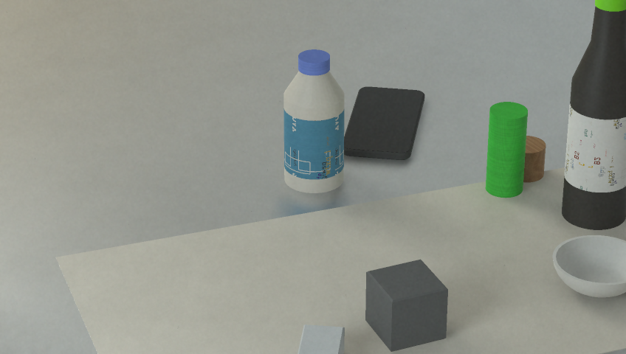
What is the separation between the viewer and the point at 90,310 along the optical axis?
157.9 centimetres

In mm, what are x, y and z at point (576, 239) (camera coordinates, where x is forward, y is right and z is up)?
(1632, 235, -56)

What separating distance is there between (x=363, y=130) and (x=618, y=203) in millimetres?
292

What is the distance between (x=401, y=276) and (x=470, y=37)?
0.599 meters

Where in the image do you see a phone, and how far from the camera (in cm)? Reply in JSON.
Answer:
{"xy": [384, 123], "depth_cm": 186.8}

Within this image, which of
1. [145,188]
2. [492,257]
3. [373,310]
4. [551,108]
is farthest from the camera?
[551,108]

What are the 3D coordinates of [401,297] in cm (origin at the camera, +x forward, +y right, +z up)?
(150.3, 7.3, -9.9)

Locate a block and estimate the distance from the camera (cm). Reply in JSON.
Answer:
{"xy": [406, 304], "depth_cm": 150.5}

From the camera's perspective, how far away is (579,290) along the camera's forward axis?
1.583 m

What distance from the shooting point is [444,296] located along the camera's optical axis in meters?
1.518

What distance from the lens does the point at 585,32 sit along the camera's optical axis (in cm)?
208.2

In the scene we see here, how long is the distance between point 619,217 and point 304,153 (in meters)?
0.301

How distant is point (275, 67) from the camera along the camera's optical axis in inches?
78.82

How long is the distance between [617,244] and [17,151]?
0.607 metres

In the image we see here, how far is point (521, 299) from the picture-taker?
159.4 centimetres

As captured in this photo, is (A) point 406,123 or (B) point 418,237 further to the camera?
(A) point 406,123

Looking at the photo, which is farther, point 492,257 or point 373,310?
point 492,257

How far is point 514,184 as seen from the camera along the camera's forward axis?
174.4 centimetres

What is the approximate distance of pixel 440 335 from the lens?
5.037 feet
